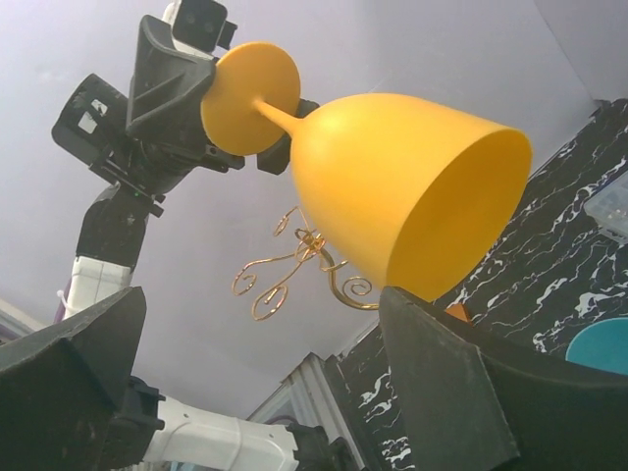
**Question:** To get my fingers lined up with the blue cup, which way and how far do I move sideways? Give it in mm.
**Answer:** 316mm to the right.

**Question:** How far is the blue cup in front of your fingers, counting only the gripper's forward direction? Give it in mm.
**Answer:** About 79mm.

